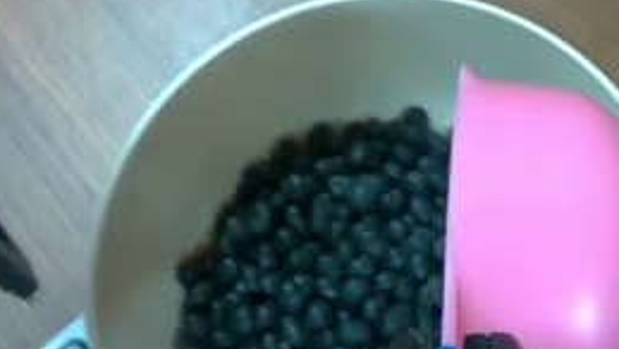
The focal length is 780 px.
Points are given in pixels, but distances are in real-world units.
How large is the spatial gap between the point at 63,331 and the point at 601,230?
0.258 m

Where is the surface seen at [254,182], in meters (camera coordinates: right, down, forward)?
(-0.017, 0.002, 0.280)

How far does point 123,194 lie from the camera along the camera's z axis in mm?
238

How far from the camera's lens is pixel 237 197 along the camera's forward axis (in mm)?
280

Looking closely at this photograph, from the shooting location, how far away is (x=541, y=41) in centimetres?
23.4

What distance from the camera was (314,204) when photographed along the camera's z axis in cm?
27.3

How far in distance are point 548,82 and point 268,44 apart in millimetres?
90

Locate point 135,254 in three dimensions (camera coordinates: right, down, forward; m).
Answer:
(-0.049, 0.023, 0.245)

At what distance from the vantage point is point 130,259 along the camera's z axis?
244mm

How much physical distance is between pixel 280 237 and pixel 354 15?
7.9 centimetres

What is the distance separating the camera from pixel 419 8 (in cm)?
24.5

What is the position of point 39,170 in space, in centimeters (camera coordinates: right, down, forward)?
(-11.0, -0.3, 35.4)

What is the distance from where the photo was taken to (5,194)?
1.155 feet

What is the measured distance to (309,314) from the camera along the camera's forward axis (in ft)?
0.849

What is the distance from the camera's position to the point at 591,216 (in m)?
0.116

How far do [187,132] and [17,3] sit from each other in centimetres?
17.7
